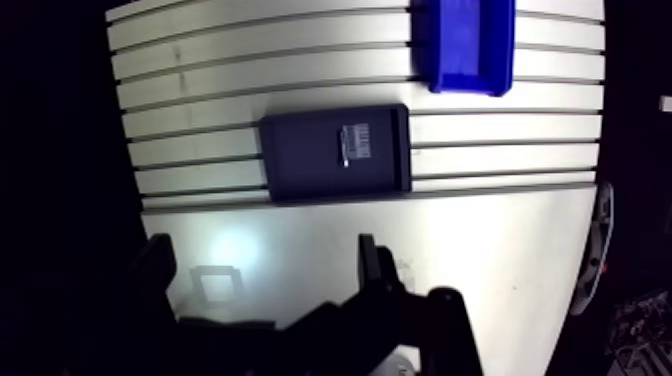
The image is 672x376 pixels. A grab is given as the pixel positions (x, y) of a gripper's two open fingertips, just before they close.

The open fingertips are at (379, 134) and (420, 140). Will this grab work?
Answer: Yes

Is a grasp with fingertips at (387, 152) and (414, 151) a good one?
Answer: Yes

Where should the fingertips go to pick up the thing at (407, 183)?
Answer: [[386, 151], [415, 153]]

